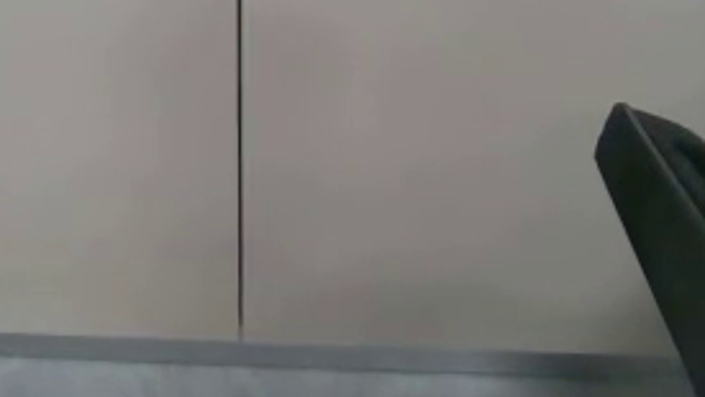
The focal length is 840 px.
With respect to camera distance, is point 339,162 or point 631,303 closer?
point 339,162

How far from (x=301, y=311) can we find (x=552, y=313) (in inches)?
8.84

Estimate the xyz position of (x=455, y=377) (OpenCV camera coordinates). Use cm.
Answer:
(10.7, 19.4, 93.2)

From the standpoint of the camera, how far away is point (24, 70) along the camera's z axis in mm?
535

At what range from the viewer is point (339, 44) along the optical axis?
0.54 m

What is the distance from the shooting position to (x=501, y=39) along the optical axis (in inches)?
21.62

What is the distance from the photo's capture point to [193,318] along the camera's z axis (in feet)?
2.47

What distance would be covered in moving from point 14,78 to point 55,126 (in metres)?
0.05

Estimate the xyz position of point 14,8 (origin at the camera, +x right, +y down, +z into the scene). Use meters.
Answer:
(-0.216, -0.122, 0.500)

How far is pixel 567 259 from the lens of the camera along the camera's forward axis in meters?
0.72

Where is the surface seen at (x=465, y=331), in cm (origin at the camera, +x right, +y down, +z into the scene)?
(10.0, 12.1, 78.9)

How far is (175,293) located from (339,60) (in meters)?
0.29

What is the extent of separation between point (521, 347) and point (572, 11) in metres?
0.38

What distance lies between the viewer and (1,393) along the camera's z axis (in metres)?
0.85

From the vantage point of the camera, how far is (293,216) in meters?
0.66

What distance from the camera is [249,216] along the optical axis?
2.163 ft

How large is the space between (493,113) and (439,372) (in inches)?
16.40

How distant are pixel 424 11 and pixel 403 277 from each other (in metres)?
0.27

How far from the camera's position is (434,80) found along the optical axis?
57.0 cm

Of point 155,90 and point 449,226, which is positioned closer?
point 155,90
